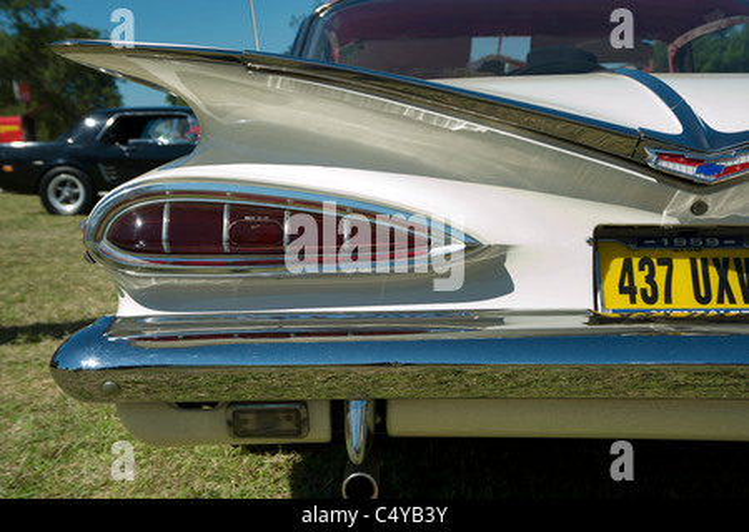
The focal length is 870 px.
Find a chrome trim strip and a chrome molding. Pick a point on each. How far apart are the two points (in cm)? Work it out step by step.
Chrome trim strip: pixel (383, 90), depth ≈ 126.5 cm
Chrome molding: pixel (227, 198), depth ≈ 128.8 cm
Difference in the image plane ≈ 27.8 cm
Depth difference = 128.8 - 126.5 = 2.3 cm
Total distance = sqrt(difference in the image plane^2 + depth difference^2) = sqrt(27.8^2 + 2.3^2) = 27.9 cm
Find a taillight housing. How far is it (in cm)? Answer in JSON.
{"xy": [255, 231], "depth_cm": 129.2}
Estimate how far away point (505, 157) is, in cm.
129.1
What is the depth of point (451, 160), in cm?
130.2
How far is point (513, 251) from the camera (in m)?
1.315
